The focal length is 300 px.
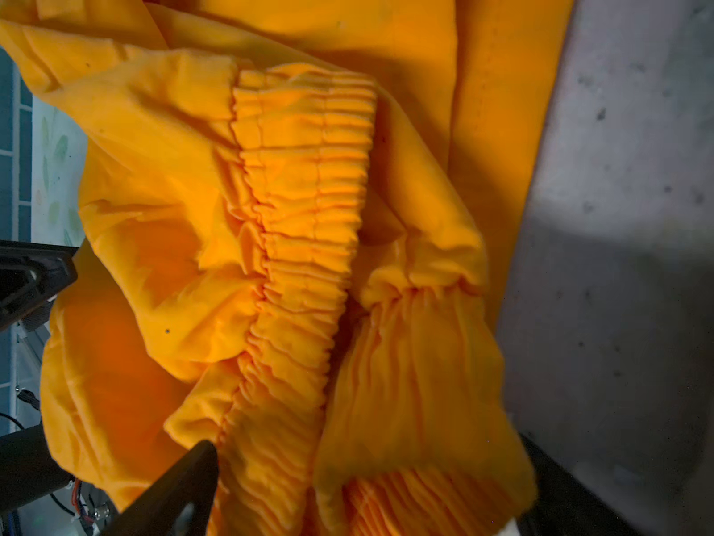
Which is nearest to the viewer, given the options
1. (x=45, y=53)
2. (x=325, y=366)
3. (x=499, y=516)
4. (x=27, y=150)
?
(x=499, y=516)

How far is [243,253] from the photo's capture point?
95 millimetres

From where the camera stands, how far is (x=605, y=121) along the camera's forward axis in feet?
0.266

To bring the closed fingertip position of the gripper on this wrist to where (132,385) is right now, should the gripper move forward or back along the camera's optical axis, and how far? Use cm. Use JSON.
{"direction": "forward", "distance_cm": 4.1}

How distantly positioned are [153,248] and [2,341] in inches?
22.44

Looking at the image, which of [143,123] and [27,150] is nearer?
[143,123]

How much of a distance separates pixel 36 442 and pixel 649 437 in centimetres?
42.2

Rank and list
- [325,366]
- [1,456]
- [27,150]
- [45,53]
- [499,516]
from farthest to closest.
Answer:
1. [27,150]
2. [1,456]
3. [45,53]
4. [325,366]
5. [499,516]

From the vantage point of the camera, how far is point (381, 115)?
0.286 ft

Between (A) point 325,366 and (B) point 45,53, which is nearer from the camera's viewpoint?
(A) point 325,366

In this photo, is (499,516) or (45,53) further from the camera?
(45,53)

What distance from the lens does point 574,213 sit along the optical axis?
8.4 cm

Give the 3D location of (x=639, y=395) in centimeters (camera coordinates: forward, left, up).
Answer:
(7.7, -7.3, -3.1)

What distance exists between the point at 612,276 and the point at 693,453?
43 millimetres

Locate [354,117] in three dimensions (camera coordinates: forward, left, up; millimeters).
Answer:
(81, 0, 37)

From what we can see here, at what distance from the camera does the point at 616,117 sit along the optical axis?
80 mm

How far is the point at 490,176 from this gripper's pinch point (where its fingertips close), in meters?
0.090

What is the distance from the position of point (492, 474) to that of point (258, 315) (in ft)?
0.238

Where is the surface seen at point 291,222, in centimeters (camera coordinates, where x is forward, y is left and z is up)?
(8.7, 1.9, 1.2)

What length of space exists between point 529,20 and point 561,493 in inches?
4.65

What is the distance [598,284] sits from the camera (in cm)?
8.2

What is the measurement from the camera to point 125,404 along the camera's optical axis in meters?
0.129

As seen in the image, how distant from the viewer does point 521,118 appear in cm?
9.0

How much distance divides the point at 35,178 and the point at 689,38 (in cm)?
59.3

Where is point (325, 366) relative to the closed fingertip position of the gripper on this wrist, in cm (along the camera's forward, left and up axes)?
(-0.8, 0.7, 2.7)

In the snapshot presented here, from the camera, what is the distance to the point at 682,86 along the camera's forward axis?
0.242 ft

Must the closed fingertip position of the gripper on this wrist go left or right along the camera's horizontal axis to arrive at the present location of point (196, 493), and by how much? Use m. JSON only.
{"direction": "left", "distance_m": 0.039}
